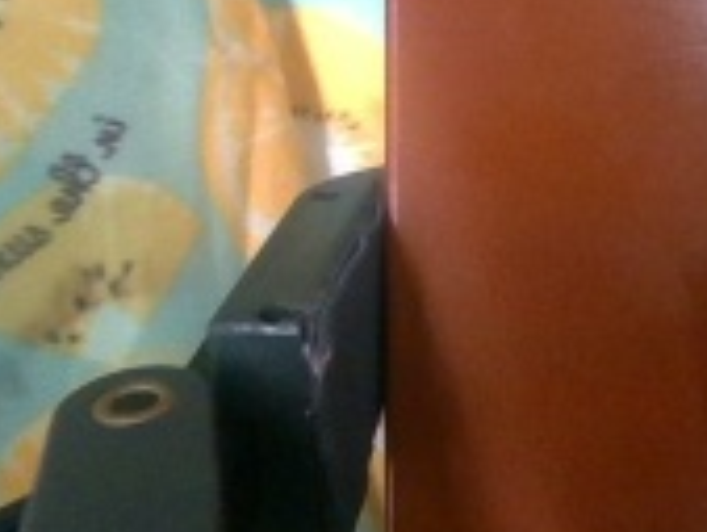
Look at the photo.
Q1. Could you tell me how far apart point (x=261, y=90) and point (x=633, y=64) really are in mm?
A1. Roughly 72 mm

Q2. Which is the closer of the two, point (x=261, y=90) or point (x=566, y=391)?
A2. Point (x=566, y=391)

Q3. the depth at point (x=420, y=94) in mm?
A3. Roughly 85 mm

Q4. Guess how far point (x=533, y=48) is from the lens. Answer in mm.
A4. Roughly 82 mm

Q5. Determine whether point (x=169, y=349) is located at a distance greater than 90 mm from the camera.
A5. Yes

